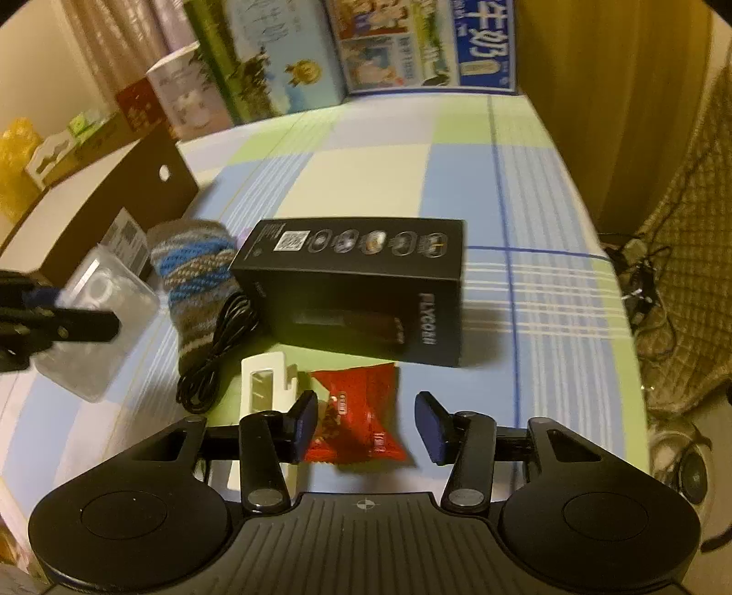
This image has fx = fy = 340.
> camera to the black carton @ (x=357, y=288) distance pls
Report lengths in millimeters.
Somewhere near 169 millimeters.
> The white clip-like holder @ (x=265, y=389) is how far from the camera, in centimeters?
Maybe 20.0 centimeters.
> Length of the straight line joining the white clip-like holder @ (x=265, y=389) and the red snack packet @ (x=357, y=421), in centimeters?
My estimate is 6.5 centimeters.
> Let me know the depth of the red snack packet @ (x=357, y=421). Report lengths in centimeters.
Roughly 16.9 centimeters from the viewpoint.
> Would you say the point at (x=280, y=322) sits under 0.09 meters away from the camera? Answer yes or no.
no
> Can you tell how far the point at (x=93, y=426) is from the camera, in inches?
Estimated at 8.9 inches.
